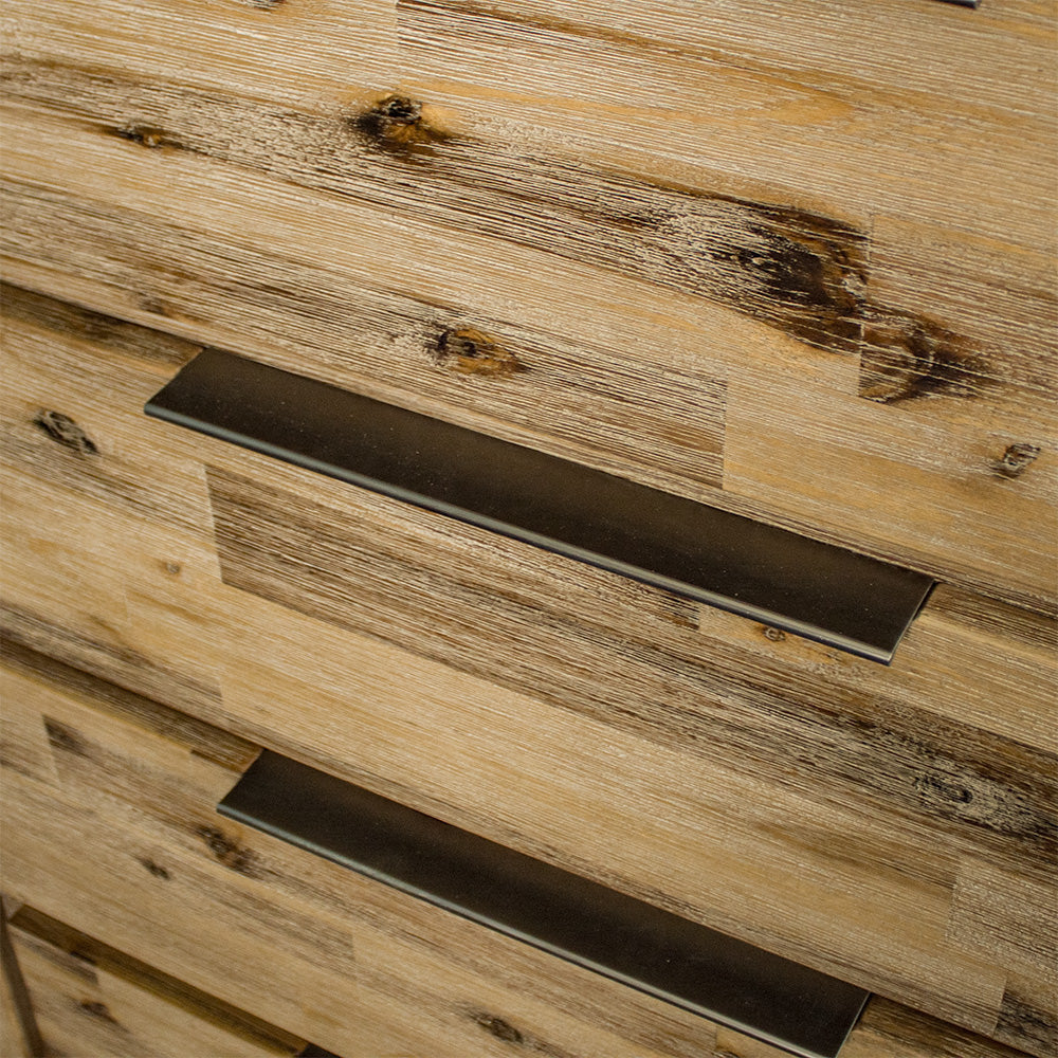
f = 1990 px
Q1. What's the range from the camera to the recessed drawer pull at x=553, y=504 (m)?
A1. about 0.618 meters

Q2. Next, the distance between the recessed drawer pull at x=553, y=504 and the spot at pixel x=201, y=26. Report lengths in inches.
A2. about 7.3 inches

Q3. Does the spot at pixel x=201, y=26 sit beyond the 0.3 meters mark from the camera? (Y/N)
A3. Y

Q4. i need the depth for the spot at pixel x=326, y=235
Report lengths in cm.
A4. about 63.1 centimeters

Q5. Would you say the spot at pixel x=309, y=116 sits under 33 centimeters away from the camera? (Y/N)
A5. N

